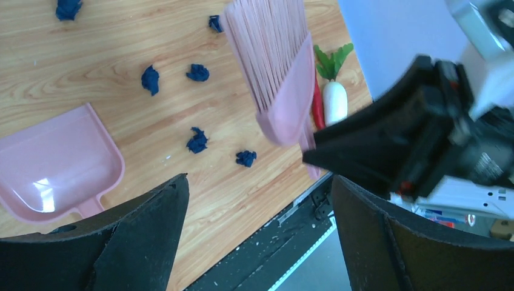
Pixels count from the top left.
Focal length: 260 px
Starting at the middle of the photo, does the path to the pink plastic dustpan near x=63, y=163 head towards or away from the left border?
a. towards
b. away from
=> a
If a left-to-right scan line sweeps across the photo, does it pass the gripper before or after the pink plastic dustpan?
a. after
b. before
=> a
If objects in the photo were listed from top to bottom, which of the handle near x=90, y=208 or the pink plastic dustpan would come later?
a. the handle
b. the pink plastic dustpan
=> a
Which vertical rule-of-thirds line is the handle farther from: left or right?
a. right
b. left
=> a
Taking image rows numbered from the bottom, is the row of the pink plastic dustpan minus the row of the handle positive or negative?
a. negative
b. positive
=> b
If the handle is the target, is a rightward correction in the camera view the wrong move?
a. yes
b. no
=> a
